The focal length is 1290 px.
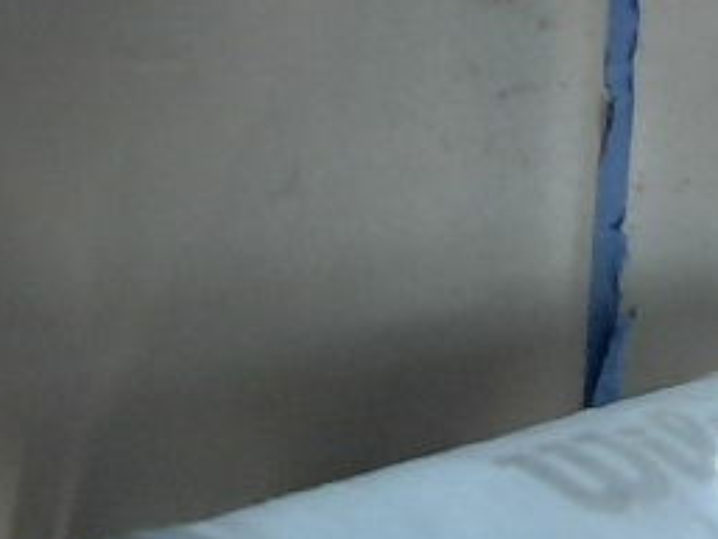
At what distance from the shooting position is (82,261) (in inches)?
6.73

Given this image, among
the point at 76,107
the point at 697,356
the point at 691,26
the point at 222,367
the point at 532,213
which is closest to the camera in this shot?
the point at 76,107

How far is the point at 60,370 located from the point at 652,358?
13.9cm

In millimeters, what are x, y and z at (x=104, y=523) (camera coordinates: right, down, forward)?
(-34, 34, 184)

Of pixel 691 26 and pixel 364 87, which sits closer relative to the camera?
pixel 364 87

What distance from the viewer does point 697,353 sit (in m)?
0.282

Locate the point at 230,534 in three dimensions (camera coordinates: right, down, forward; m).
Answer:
(-0.015, 0.032, 0.163)

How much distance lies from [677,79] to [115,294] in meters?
0.130

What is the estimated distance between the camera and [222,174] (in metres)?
0.183

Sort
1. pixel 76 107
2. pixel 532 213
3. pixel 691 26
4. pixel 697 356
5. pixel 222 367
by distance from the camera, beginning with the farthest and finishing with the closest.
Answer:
pixel 697 356 → pixel 691 26 → pixel 532 213 → pixel 222 367 → pixel 76 107

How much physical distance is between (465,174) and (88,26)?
0.250 ft

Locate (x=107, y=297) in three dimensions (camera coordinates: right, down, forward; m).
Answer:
(-0.033, 0.003, 0.175)

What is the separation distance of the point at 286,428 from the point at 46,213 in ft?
0.184

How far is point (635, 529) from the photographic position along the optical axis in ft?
0.600

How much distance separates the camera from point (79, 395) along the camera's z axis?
0.577 ft

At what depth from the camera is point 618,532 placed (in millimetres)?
181

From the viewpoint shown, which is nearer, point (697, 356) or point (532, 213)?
point (532, 213)

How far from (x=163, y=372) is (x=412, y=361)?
50mm

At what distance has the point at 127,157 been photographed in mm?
172

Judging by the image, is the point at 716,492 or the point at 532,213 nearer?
the point at 716,492

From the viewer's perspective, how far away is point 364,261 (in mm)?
206

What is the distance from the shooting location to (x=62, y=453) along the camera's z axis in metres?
0.177
